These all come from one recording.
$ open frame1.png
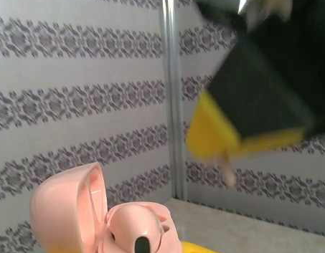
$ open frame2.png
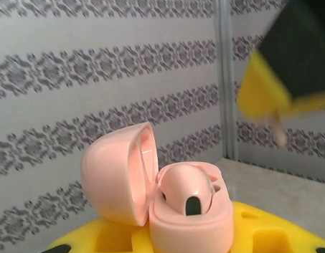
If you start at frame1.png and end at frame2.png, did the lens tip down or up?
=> down
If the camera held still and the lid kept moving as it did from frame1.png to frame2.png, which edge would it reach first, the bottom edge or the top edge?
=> the top edge
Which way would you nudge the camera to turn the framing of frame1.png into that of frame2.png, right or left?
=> left
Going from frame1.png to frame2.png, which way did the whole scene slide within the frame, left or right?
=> right
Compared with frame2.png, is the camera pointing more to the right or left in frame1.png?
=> right
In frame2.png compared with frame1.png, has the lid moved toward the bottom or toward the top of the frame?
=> toward the top
